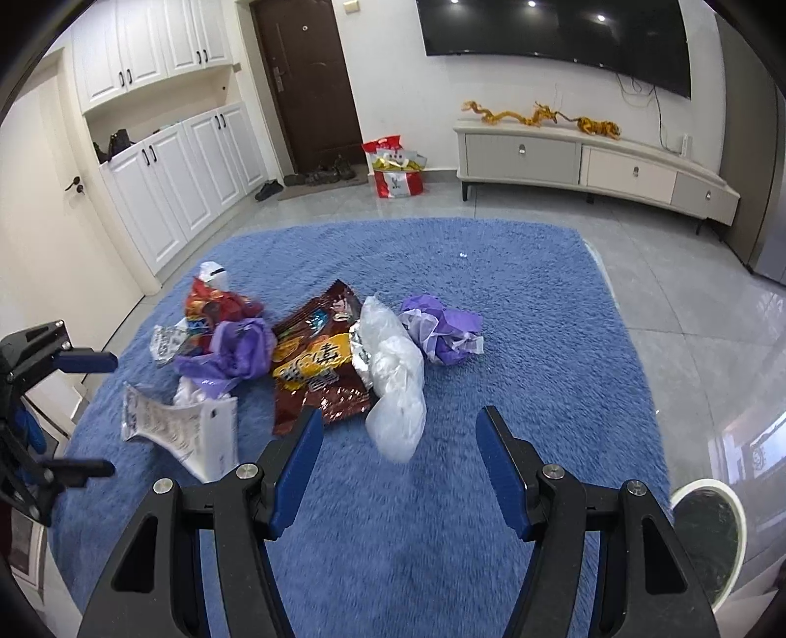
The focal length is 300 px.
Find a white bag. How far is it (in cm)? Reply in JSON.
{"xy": [397, 419], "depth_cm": 14.8}
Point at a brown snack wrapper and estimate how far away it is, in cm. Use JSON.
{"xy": [315, 373], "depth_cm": 18.9}
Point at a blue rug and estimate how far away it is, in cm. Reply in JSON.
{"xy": [391, 550], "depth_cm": 13.0}
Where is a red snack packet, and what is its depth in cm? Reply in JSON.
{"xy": [209, 306], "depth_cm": 20.2}
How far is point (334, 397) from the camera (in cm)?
18.8
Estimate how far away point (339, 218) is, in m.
1.581
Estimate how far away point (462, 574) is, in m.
0.115
